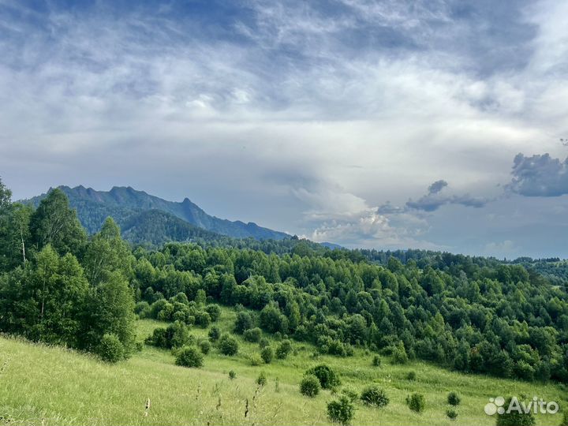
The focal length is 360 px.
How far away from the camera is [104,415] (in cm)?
1305

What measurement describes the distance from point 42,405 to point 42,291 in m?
29.9

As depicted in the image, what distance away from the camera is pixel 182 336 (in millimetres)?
65625

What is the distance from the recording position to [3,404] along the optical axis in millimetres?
11477

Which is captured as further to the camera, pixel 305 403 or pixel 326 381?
pixel 326 381

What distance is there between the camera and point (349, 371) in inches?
2746

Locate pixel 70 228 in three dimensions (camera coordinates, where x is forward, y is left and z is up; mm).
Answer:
(58938, 35115, -2531)

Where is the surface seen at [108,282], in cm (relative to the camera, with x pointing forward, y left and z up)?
(3834, 1879, -747)

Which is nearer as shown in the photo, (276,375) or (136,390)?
(136,390)

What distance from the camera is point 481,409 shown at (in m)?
53.1

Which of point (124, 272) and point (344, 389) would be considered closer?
point (344, 389)

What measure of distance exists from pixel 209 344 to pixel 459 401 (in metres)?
43.1

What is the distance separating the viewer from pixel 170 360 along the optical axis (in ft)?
177

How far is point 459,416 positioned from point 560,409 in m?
32.9

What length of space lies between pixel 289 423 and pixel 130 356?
2572 centimetres

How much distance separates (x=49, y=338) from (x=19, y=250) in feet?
81.4

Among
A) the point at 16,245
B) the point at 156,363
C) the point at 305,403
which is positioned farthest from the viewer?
the point at 16,245

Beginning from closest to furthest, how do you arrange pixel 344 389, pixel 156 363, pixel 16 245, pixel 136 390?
pixel 136 390 → pixel 344 389 → pixel 156 363 → pixel 16 245

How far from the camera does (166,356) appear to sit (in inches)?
2234

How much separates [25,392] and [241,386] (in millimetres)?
20206

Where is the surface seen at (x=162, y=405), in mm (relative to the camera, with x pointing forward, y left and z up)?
(16688, 5679, -8987)

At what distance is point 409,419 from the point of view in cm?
3312

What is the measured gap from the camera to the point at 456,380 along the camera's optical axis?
7131 centimetres
